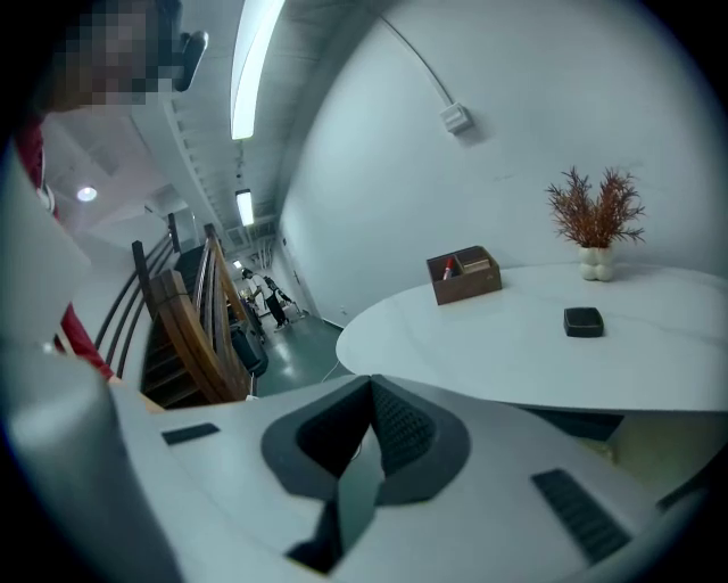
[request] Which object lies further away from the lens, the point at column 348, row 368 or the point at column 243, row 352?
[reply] The point at column 243, row 352
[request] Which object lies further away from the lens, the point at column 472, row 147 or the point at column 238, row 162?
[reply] The point at column 238, row 162
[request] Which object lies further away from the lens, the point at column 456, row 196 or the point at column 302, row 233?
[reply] The point at column 302, row 233
